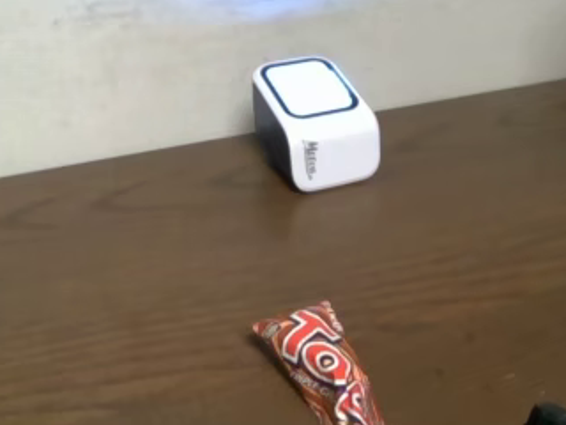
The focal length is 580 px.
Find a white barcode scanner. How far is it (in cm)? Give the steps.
Pixel: (315, 121)
Opposite edges: (259, 134), (371, 110)
Size in the image = sqrt((371 - 259)^2 + (134 - 110)^2) = 115 px
Real size: about 10.7 cm
Depth = focal length * real size / size in the image = 580 * 10.7 / 115 = 54.0 cm
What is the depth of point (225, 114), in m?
0.624
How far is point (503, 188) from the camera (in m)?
0.506
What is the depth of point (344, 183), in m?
0.520
